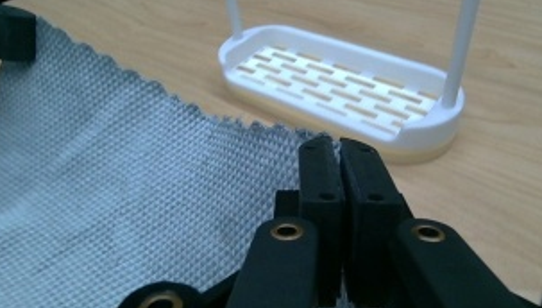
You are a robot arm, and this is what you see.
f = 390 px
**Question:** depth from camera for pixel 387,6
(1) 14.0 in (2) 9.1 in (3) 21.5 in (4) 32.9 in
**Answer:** 1

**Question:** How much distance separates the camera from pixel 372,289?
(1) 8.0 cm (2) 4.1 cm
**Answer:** 1

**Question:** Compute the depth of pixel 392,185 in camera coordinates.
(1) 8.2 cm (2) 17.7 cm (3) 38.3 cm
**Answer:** 1

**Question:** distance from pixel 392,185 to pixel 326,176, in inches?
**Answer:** 0.6 in

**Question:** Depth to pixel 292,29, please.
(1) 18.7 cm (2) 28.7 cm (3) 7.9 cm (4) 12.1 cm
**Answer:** 2

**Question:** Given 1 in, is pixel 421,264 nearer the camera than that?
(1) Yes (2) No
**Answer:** 2

